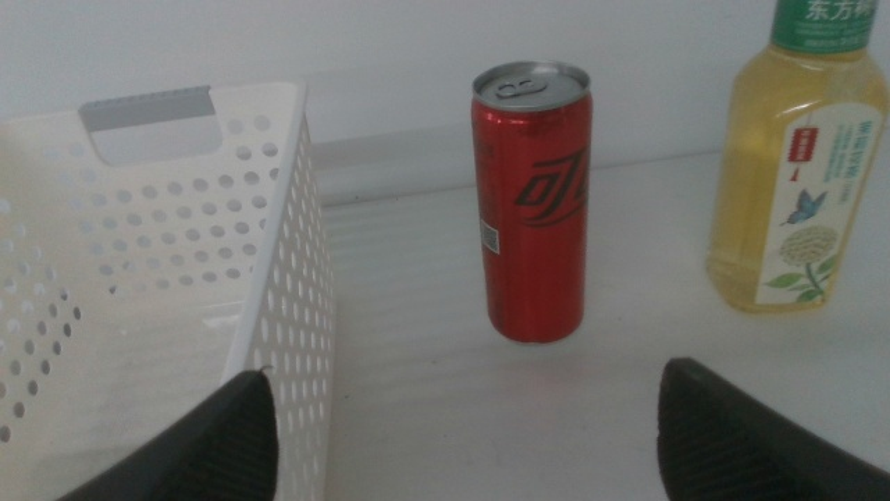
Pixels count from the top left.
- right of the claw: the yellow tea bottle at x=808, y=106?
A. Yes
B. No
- A
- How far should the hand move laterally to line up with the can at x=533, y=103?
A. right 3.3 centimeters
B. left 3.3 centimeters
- A
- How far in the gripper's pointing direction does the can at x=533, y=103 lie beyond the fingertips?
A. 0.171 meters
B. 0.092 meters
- A
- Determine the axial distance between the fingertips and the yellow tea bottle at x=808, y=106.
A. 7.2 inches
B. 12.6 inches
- A
